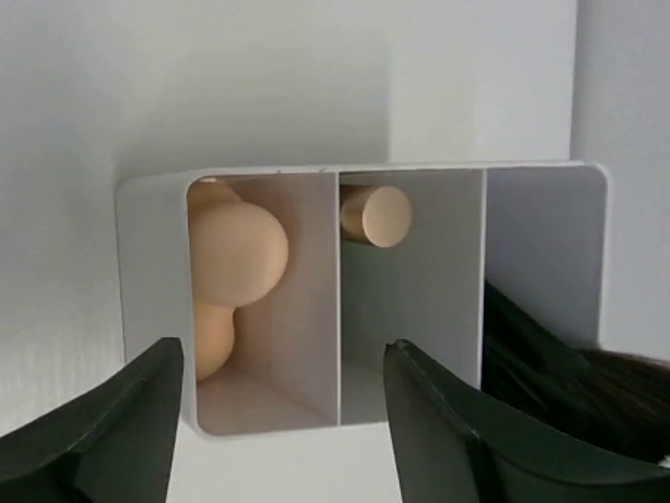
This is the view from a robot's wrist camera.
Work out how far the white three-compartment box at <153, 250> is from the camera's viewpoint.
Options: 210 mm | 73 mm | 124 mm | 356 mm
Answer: 210 mm
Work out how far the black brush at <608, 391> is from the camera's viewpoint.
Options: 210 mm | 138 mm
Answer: 210 mm
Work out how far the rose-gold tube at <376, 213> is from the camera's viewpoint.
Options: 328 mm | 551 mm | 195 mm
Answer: 195 mm
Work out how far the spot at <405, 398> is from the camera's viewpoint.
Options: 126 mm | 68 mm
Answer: 126 mm
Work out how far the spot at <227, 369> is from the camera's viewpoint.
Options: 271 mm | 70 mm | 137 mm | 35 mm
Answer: 271 mm
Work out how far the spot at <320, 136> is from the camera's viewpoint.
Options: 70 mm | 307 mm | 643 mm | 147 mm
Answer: 307 mm
